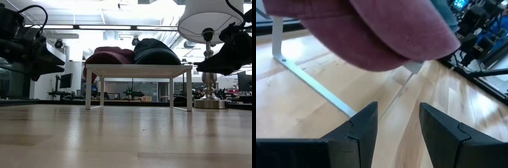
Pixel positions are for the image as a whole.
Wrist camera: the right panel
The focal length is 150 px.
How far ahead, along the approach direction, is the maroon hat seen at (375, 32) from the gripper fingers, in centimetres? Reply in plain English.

The approach depth from the fingertips to the maroon hat seen at (375, 32) is about 6.6 centimetres.

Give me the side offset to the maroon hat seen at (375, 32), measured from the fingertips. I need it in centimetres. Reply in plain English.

The side-to-side move that centers the gripper on the maroon hat seen at (375, 32) is 2.1 centimetres left.

